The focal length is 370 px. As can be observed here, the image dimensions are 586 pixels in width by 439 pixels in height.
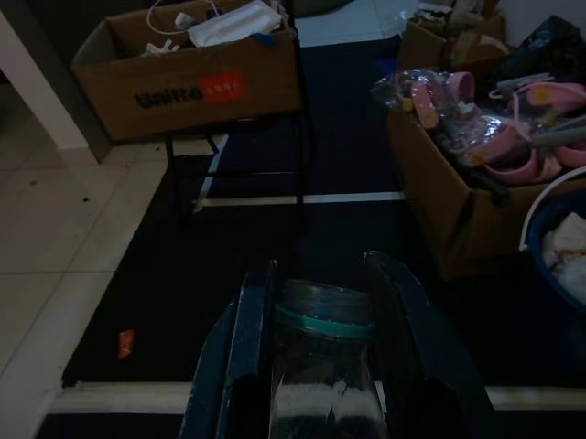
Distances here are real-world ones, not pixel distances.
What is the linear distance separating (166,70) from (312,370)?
0.855 metres

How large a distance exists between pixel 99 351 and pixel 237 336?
1116mm

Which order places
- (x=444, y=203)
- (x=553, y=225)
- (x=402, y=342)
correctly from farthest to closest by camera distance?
1. (x=444, y=203)
2. (x=553, y=225)
3. (x=402, y=342)

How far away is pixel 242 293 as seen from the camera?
0.281ft

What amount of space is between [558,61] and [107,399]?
1353 mm

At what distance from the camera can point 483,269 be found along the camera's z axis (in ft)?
3.059

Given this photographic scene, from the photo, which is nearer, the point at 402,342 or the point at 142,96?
the point at 402,342

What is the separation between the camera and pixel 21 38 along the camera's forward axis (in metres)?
1.291

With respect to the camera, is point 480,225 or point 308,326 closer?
point 308,326

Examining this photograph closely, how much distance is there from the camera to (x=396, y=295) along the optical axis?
8.2 centimetres

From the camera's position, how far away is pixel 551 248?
2.291ft

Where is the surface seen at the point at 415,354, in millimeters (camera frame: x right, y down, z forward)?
(22, 25, 68)

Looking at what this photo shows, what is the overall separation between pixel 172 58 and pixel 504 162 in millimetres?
732

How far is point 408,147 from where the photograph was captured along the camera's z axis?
975 millimetres

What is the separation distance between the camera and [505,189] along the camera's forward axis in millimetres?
699

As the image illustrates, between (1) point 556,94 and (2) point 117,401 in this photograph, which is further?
(2) point 117,401

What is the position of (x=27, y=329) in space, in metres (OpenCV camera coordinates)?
(-0.782, 0.337, 1.103)

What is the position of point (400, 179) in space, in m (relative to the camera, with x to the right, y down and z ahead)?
(0.334, -0.112, 1.156)

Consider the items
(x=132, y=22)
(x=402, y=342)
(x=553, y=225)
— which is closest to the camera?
(x=402, y=342)

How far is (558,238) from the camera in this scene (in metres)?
0.714

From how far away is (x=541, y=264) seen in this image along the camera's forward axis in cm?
62.3

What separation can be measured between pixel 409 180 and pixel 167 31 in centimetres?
79.0

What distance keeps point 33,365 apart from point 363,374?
1.229 metres
